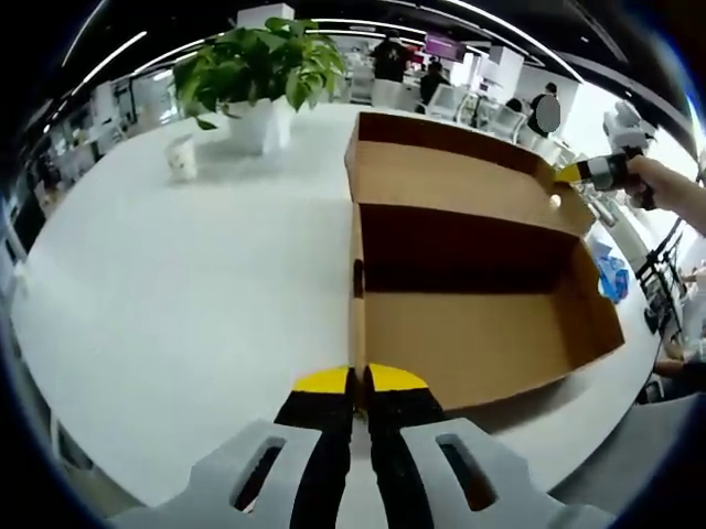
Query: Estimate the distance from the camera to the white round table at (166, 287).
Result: about 209 mm
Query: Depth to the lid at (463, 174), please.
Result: about 252 mm
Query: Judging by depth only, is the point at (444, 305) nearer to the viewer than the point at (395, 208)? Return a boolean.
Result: false
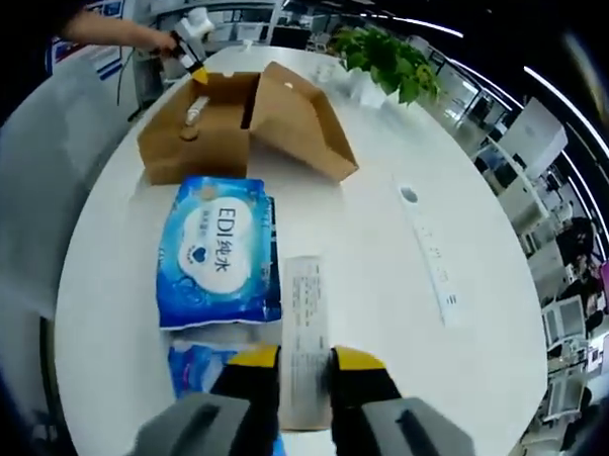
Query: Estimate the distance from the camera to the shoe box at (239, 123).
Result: about 382 mm
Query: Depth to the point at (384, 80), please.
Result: about 481 mm
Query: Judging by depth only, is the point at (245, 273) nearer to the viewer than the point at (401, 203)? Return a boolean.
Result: true
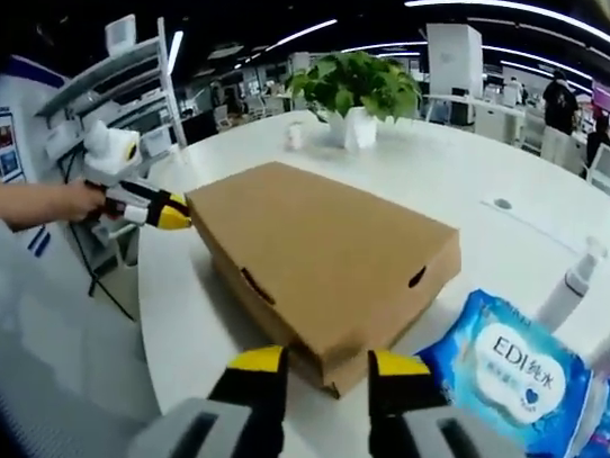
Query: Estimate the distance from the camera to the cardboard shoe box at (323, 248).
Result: about 157 mm
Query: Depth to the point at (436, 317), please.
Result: about 201 mm
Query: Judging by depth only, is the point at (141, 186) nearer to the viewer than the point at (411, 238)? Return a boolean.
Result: false
